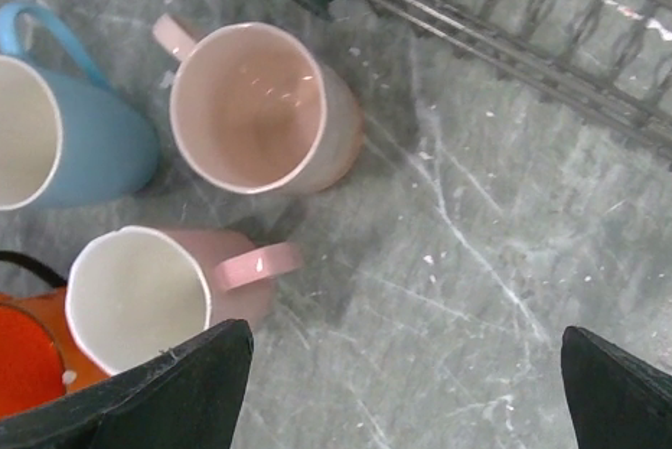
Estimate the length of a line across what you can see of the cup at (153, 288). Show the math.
Actual size ≈ 12.3 cm
Edge pixels: (68, 317), (287, 244)
Size in the image = sqrt((287 - 68)^2 + (317 - 244)^2) = 231 px
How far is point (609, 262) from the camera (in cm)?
35.4
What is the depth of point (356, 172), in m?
0.377
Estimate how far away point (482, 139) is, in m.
0.361
